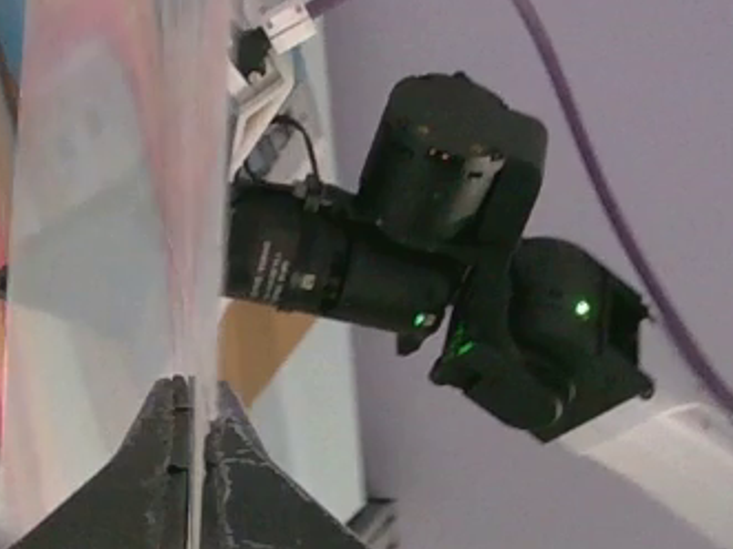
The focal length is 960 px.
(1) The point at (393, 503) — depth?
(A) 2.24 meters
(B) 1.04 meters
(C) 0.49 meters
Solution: (B)
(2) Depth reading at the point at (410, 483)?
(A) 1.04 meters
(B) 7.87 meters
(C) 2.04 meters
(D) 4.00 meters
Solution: (A)
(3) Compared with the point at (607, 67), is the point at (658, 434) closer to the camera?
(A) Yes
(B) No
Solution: (A)
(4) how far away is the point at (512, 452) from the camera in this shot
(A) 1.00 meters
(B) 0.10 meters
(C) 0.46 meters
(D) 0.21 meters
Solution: (A)
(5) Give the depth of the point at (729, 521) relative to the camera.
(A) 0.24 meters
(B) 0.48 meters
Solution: (B)
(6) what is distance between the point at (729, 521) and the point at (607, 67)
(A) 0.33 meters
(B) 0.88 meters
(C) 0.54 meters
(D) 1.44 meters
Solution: (C)
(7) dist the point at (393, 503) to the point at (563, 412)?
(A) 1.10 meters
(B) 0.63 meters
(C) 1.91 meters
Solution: (B)
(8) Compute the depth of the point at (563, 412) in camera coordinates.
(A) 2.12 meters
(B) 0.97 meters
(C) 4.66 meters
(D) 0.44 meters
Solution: (D)
